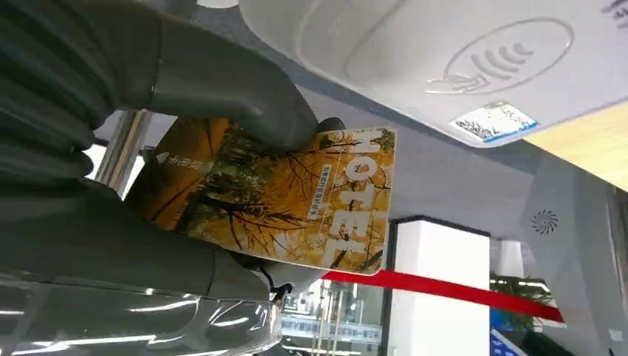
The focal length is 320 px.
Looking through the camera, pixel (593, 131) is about 17.3 centimetres away.
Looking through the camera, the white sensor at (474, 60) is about 10.0 centimetres away.
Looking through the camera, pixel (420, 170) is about 210.2 centimetres away.
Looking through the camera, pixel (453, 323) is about 314.6 centimetres away.
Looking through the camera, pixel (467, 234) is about 345.2 centimetres away.
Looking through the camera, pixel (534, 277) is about 376.4 centimetres away.
